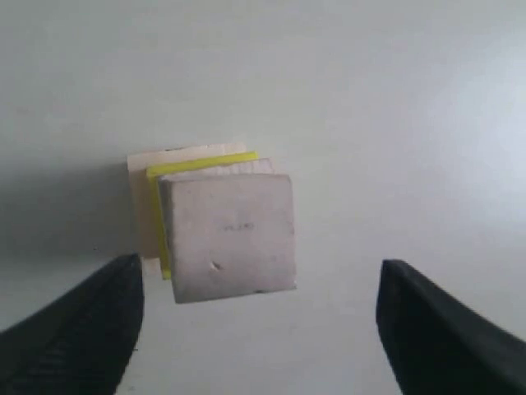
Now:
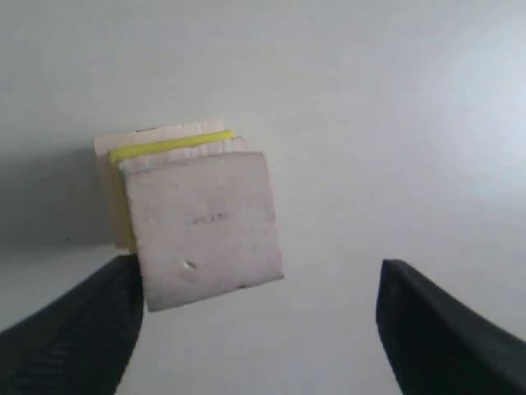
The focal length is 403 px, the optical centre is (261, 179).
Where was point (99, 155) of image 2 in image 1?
[131, 171]
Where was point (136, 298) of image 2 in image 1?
on the gripper
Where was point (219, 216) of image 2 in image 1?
[246, 226]
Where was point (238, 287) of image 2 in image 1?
[256, 291]
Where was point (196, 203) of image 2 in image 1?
[227, 213]
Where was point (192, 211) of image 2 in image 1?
[223, 219]
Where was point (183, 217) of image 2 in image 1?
[215, 224]
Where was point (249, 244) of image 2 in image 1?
[269, 254]
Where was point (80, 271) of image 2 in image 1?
hidden
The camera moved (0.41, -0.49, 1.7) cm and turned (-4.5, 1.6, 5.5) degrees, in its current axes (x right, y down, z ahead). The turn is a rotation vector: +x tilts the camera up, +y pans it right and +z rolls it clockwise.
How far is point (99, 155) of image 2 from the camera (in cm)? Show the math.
Match in image 1: (131, 171)
Lens distortion: small
With the camera's turn undone = (131, 171) rotated by (4.5, -1.6, -5.5) degrees = (116, 152)
Disparity in x = 116 − 99 = 17 px
Pixels from centre = 116 − 261 = -145 px
Depth = (focal length × move right − pixels from centre × move ahead) ÷ disparity = (403 × 0.41 − (-145) × 1.7) ÷ 17 = (165.23 − (-246.5)) ÷ 17 = 411.73 ÷ 17 = 24.2 cm
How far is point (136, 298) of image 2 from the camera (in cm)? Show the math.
Match in image 1: it moves with the camera, so can't triangulate
Estimated depth ≈ 11.2 cm
